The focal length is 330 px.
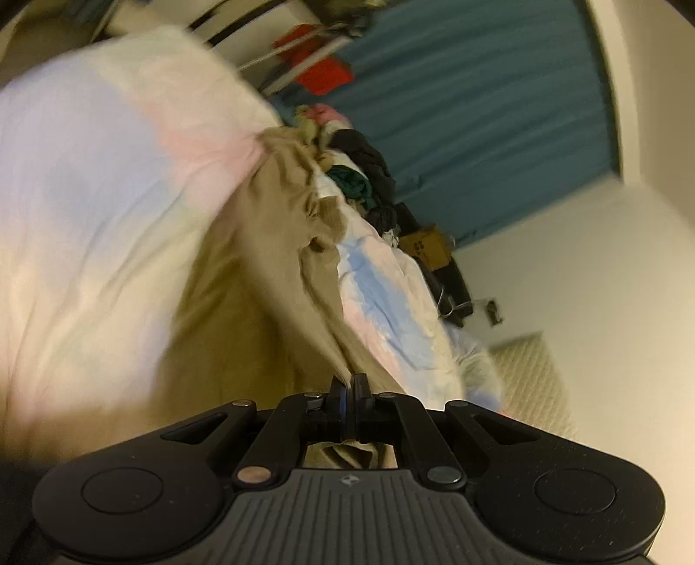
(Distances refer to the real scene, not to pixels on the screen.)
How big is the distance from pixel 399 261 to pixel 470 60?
50.61 inches

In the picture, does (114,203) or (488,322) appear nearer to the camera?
(114,203)

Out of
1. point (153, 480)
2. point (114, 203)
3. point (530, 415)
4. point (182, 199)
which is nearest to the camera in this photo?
point (153, 480)

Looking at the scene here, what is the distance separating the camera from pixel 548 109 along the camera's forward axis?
1467mm

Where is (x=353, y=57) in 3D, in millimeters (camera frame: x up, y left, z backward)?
(1293, -12, -1304)

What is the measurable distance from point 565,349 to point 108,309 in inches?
82.41

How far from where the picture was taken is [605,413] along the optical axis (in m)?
1.33

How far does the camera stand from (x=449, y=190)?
2.00 m

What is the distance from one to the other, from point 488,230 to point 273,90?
187.7cm

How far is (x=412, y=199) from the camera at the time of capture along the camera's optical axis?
2048 mm

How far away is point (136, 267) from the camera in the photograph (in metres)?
0.26

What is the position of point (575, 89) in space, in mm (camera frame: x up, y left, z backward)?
(1384, -1413, -1324)

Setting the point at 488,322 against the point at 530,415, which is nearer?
the point at 530,415

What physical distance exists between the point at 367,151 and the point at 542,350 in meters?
1.46

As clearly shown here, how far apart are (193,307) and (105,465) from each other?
254 mm

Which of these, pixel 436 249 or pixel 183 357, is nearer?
pixel 183 357

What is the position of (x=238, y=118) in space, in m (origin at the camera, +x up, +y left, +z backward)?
(0.384, 0.228, -0.546)

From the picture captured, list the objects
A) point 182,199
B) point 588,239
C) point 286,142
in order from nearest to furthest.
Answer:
point 182,199 < point 286,142 < point 588,239

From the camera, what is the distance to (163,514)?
4.5cm

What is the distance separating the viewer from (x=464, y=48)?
4.058 ft

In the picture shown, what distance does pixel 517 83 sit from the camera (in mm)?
1362

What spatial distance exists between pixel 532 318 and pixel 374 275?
1.53 metres

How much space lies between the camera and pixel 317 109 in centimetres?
139.5
